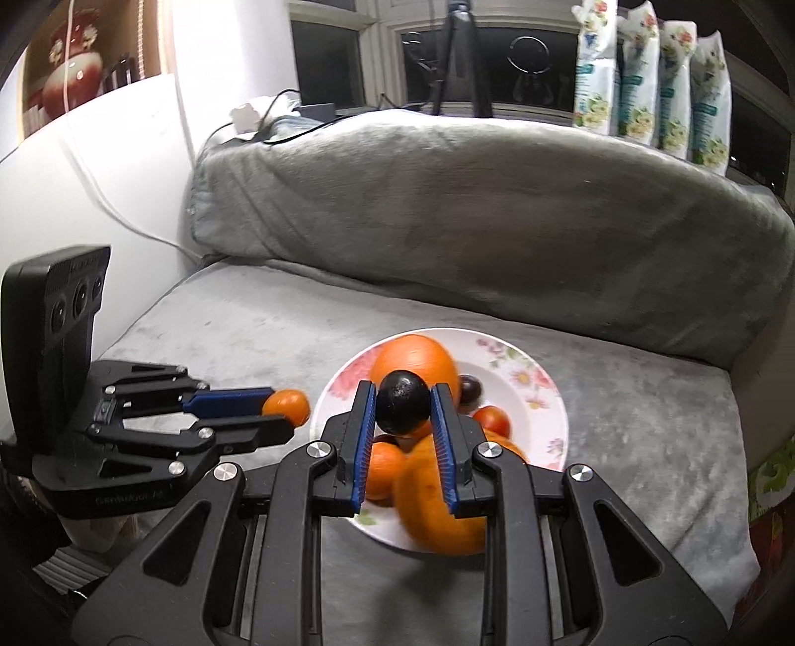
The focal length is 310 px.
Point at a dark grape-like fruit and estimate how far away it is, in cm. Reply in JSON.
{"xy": [404, 395], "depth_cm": 11.6}
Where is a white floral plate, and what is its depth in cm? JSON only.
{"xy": [517, 384], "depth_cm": 22.2}
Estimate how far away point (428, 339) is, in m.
0.215
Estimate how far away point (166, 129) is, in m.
0.340
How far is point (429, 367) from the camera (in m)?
0.192
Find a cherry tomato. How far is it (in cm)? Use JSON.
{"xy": [492, 418], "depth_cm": 19.2}
